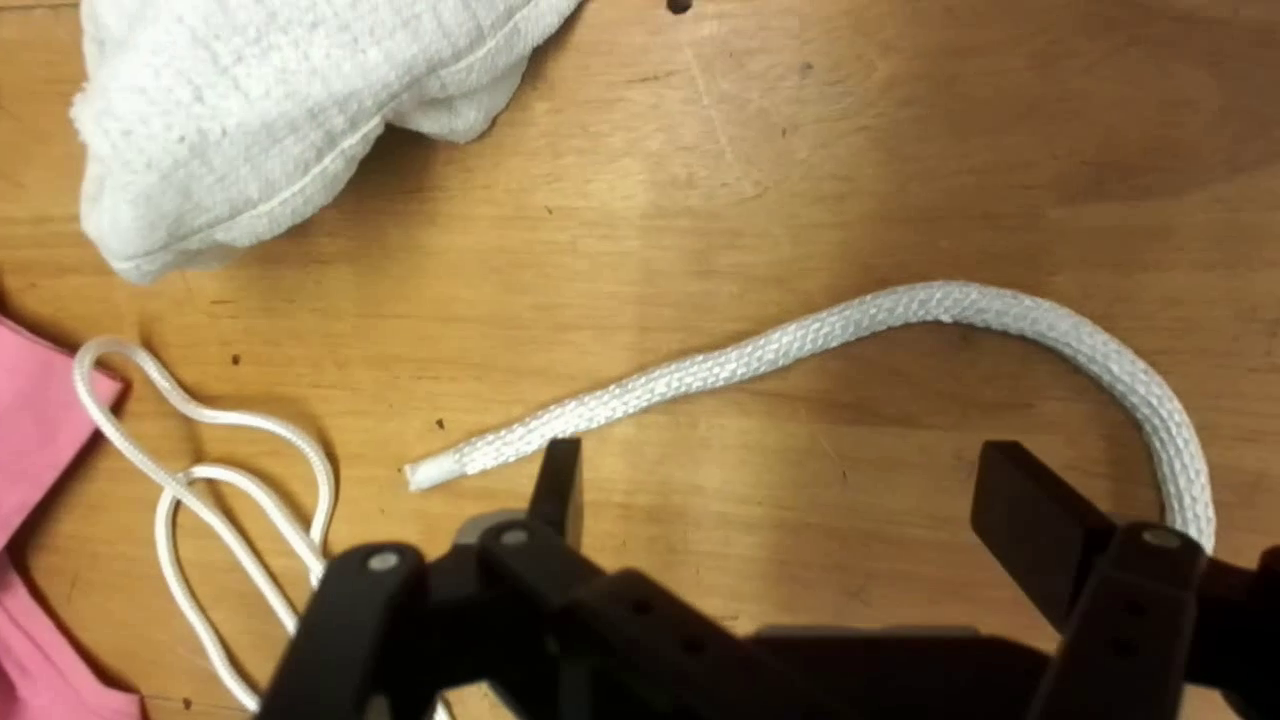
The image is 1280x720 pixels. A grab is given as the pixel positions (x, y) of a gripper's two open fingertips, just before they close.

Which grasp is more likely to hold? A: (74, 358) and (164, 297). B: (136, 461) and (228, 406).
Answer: B

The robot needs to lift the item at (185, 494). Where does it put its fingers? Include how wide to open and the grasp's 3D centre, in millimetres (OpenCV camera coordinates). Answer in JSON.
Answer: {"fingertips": [[149, 448], [318, 387]], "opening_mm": 87, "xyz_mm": [-169, 22, 301]}

